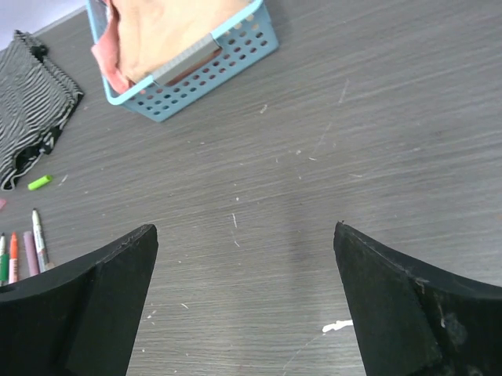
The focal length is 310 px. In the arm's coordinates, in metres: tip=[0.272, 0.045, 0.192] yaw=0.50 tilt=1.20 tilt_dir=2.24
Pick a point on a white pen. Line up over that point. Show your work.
White pen: at (42, 256)
Spot straight below the gripper: (314, 256)
Offset right in the image ≈ -0.404 m
Offset up in the image ≈ 0.010 m
Image right, in the arm's axes = (cos(yaw), sin(yaw)) = (cos(0.50), sin(0.50)) = (0.878, 0.479)
Image up, in the arm's axes = (-sin(yaw), cos(yaw)) = (-0.479, 0.878)
Move = offset right × image right + offset up × image up = -0.404 × (0.878, 0.479) + 0.010 × (-0.479, 0.878) = (-0.360, -0.185) m
New position = tip + move = (0.272, 0.045) + (-0.360, -0.185) = (-0.088, -0.140) m
Length of the move = √((-0.360)² + (-0.185)²) = 0.405 m
Lined up to begin with (within 0.02 m)? 0.405 ≥ 0.02, so no
